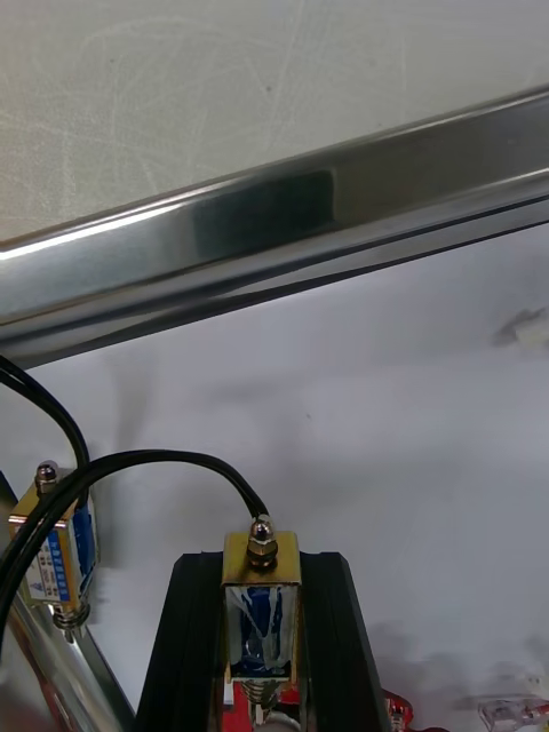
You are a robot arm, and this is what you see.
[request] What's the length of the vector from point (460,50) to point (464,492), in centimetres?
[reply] 10.1 centimetres
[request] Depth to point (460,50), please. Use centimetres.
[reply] 8.8 centimetres
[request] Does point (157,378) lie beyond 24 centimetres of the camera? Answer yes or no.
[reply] no
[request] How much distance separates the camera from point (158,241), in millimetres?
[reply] 69 millimetres
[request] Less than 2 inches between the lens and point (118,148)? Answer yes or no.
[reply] no
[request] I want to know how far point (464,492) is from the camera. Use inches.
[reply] 4.6 inches
